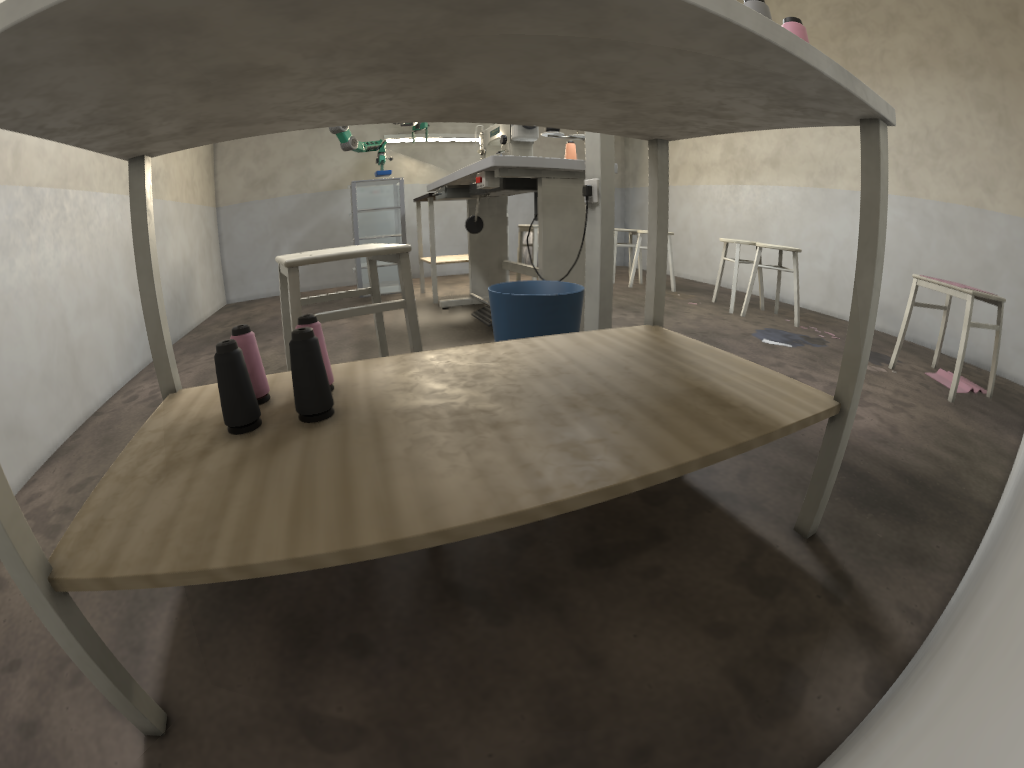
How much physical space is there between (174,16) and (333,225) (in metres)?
3.87

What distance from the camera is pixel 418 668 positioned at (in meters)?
0.49

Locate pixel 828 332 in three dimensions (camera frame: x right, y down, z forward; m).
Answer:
(1.819, -0.296, 2.099)

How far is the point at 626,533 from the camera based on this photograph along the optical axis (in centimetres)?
74.0

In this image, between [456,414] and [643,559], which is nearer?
[456,414]

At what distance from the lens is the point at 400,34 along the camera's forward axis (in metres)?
0.34

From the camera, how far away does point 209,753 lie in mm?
310

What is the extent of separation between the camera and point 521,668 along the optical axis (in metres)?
0.49

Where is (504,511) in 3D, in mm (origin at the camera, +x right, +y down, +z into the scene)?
(-7, 116, 393)

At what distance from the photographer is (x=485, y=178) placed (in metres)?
1.53

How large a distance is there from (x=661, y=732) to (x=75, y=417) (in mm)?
1945

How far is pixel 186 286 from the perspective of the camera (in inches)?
96.20

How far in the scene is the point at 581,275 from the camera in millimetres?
1735

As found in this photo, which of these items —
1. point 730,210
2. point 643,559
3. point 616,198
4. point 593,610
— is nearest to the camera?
point 593,610

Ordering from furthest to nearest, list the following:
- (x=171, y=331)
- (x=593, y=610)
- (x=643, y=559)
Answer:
(x=171, y=331)
(x=643, y=559)
(x=593, y=610)

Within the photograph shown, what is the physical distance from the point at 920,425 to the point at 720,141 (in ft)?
10.21

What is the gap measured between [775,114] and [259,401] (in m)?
0.94

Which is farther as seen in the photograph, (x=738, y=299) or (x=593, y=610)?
(x=738, y=299)

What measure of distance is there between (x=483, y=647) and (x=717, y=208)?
388.3cm

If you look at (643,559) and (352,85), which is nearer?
(352,85)

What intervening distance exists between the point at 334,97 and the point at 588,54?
14.08 inches

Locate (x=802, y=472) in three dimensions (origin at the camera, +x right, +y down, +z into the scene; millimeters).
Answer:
(674, 205, 868)

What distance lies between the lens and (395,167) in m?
3.65
